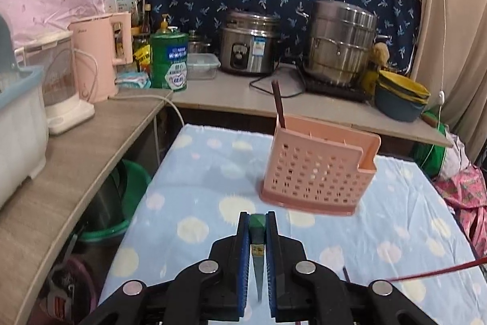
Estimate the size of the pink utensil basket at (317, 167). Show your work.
True span ~ 15.9 cm
Opposite edges: (310, 212), (331, 124)
Span in the image = sqrt((331 - 310)**2 + (212 - 124)**2) = 90 px
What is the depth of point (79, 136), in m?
0.441
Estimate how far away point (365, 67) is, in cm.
89.6
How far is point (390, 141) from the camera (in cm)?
87.9
